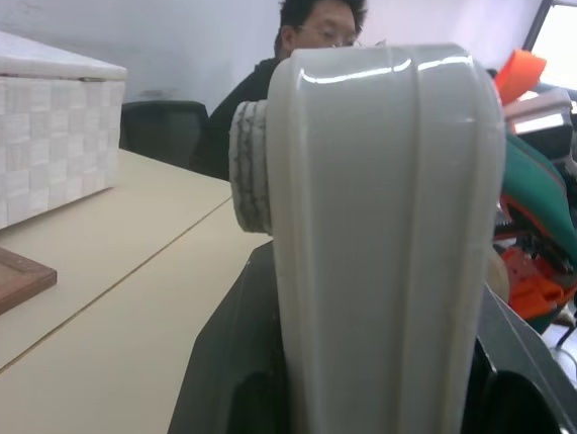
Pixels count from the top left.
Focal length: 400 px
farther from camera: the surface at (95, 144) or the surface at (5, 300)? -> the surface at (95, 144)
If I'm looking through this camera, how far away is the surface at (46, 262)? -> 15.9 inches
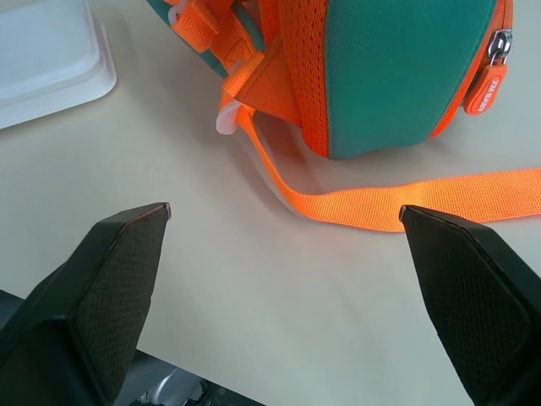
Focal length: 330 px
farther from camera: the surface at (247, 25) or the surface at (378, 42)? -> the surface at (247, 25)
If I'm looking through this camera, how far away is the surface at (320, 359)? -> 6.0 inches
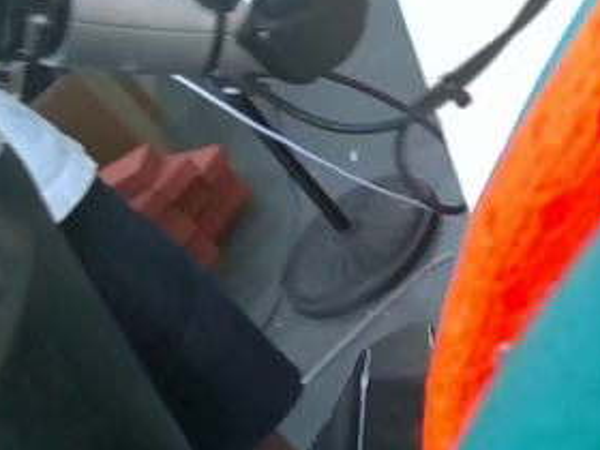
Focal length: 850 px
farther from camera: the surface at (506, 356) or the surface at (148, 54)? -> the surface at (148, 54)
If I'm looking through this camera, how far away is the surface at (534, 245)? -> 2.6 inches
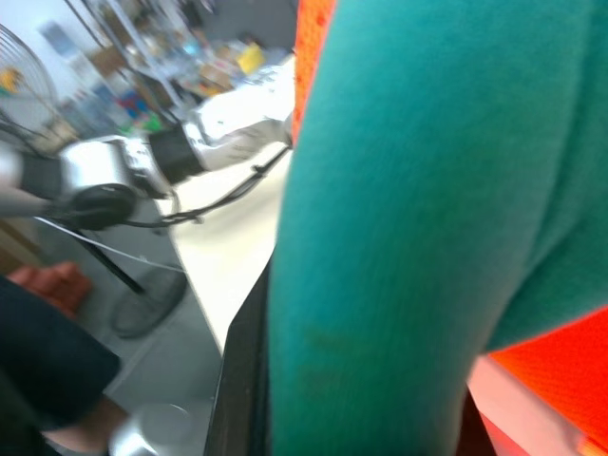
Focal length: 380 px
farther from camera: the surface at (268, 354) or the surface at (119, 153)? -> the surface at (119, 153)
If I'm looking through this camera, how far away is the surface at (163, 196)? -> 15.6 inches
